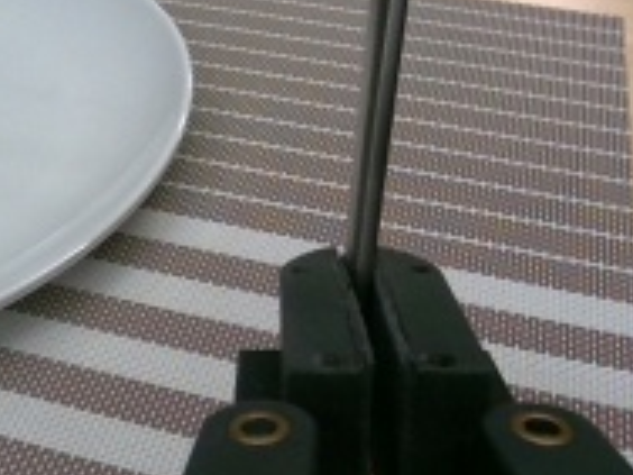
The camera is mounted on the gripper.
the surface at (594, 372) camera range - 0.184 m
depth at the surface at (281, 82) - 0.264 m
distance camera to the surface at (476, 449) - 0.075 m
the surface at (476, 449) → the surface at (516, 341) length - 0.120 m
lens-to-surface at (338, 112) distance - 0.253 m
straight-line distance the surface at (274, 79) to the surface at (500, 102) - 0.080 m
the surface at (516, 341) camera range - 0.190 m
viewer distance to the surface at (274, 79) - 0.265 m
